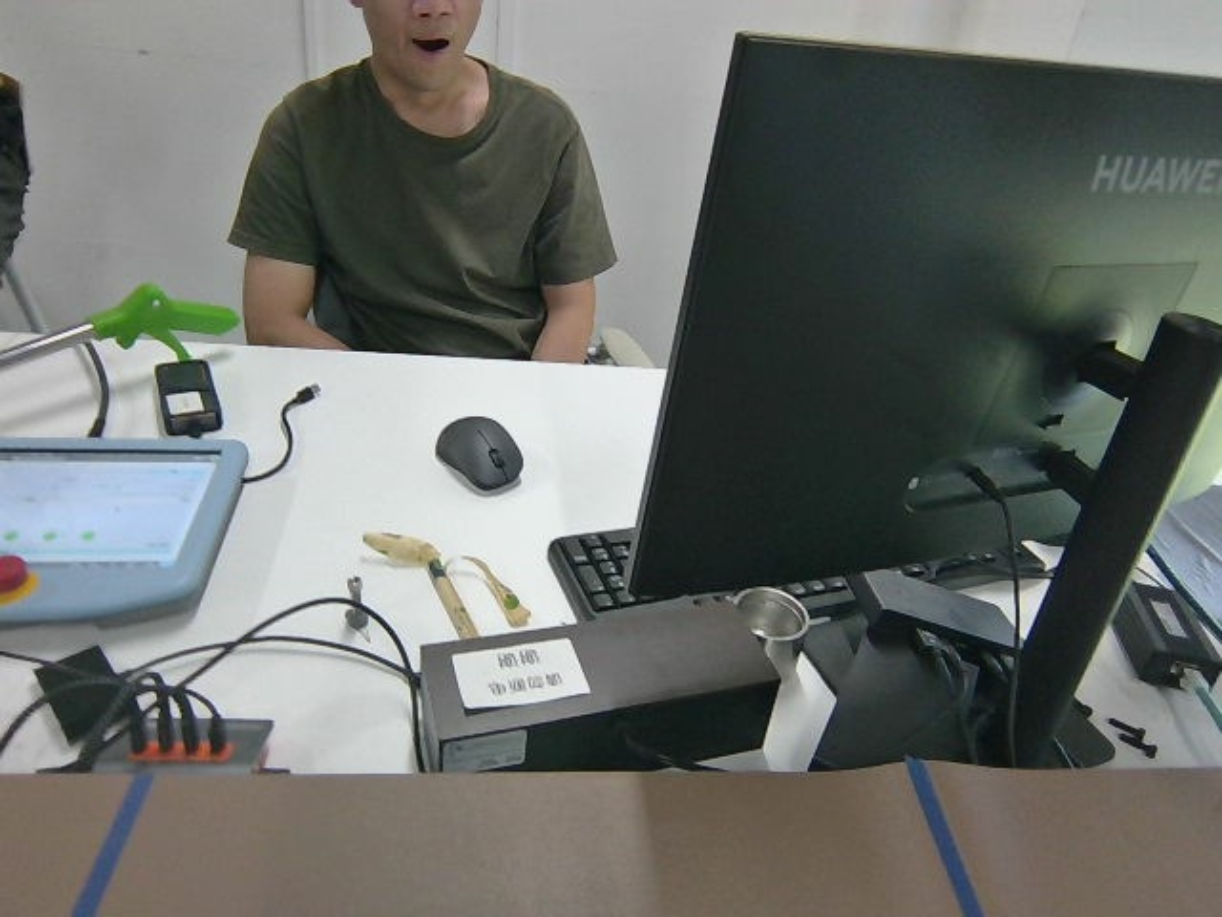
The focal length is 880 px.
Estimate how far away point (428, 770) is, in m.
0.57
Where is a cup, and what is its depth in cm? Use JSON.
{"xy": [774, 616], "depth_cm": 68.7}
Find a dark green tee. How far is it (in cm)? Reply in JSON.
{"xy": [440, 234], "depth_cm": 121.7}
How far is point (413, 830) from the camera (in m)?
0.42
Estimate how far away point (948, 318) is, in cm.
47.7
